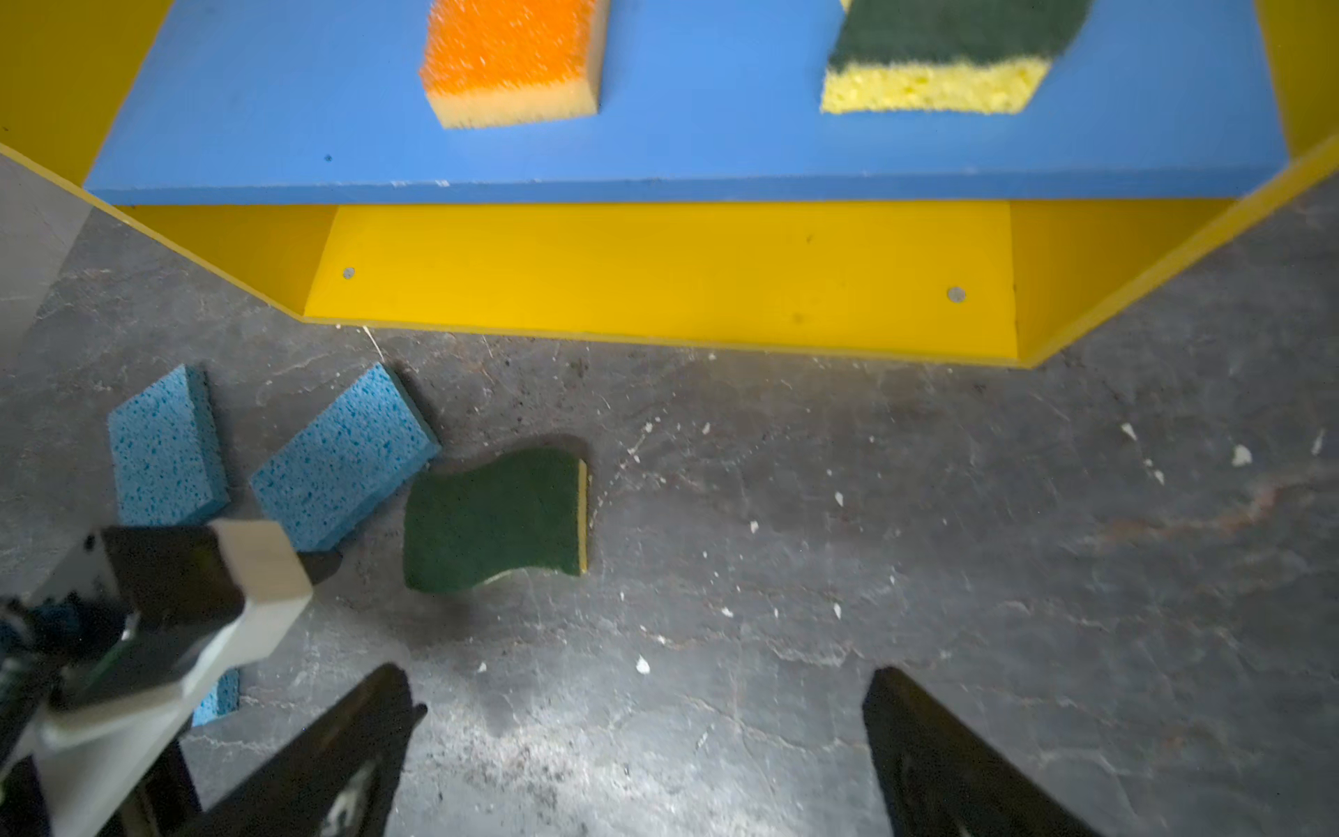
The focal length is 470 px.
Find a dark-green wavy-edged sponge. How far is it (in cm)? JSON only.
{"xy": [495, 518], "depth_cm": 27.8}
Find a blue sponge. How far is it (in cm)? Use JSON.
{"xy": [365, 446], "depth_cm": 31.6}
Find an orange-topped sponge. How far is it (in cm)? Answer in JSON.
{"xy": [513, 56], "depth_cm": 18.0}
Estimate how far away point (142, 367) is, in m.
0.394
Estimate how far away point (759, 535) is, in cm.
27.2
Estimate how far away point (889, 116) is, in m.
0.164
